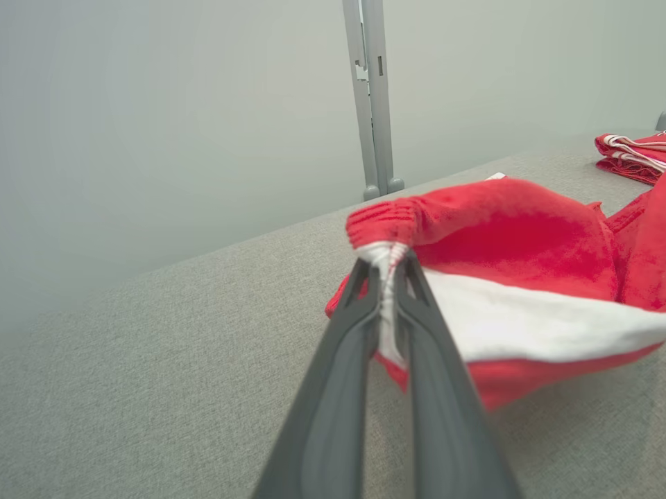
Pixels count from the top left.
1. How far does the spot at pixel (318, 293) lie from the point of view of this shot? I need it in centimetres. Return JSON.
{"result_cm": 31.5}
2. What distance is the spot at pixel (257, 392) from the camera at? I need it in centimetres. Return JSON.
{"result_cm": 24.7}
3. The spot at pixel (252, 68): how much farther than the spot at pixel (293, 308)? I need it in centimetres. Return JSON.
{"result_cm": 27.5}
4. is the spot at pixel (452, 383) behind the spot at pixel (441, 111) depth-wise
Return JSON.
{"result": false}
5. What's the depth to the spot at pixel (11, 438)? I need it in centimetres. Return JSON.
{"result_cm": 26.2}
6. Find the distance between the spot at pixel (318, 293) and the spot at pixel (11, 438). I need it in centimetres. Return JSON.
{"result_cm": 25.0}
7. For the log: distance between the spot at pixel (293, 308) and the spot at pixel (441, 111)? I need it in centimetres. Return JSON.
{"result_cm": 63.7}
